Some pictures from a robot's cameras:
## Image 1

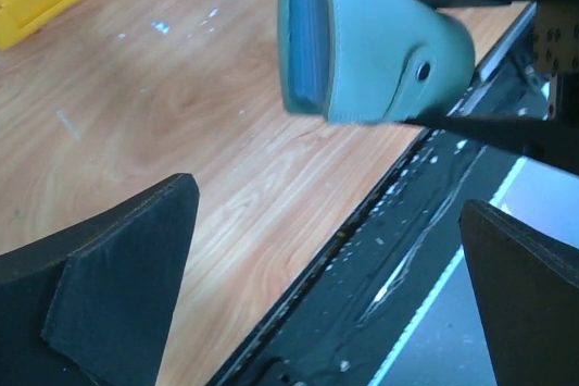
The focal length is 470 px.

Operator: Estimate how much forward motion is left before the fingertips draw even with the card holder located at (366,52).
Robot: About 7.7 centimetres, forward only.
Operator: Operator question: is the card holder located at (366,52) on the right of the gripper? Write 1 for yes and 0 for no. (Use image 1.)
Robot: 1
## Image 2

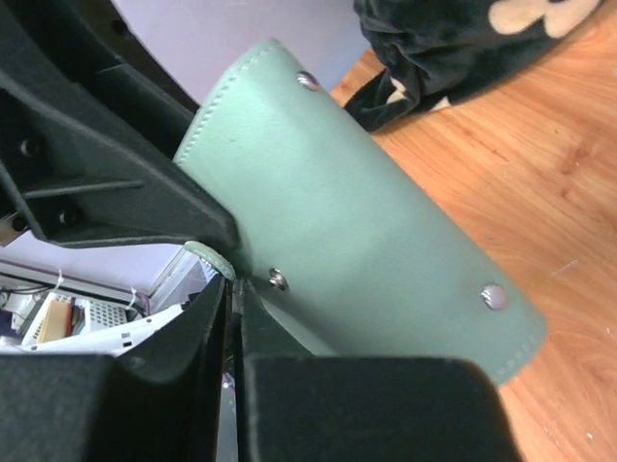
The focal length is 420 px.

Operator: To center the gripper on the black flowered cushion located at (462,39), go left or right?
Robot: Going by the photo, right.
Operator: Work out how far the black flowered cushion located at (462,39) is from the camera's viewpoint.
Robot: Looks like 38.8 centimetres.
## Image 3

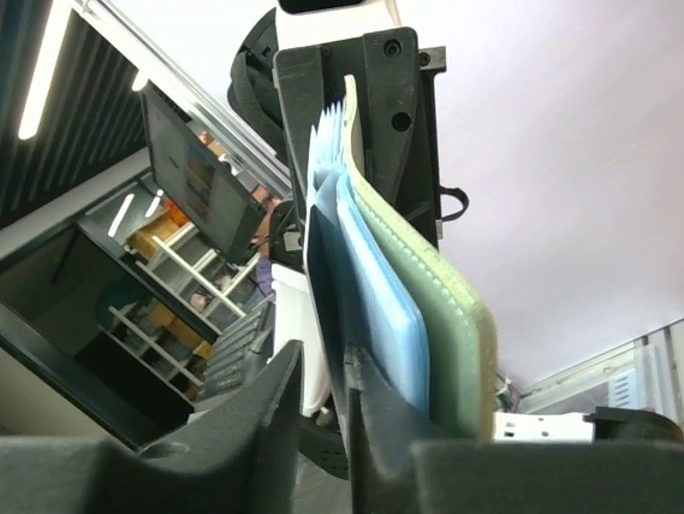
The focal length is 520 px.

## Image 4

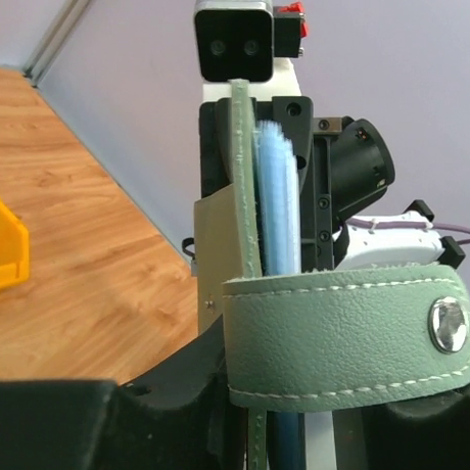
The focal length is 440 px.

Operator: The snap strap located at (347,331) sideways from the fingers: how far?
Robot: Approximately 0.9 centimetres right.
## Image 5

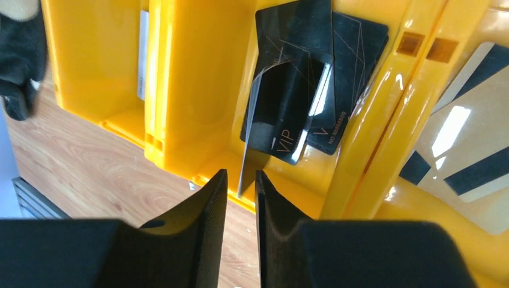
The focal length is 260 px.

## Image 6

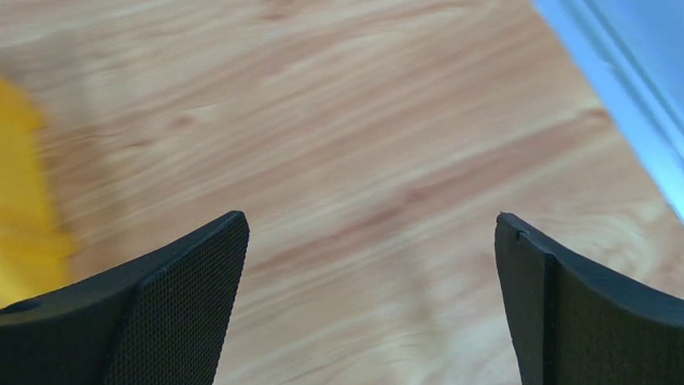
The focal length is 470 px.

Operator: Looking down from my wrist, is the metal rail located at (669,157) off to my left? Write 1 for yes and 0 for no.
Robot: 0
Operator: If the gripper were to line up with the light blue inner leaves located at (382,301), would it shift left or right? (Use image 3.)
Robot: Pretty sure it's right.
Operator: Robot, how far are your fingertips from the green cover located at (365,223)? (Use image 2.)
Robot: I'd put it at 5.8 centimetres.
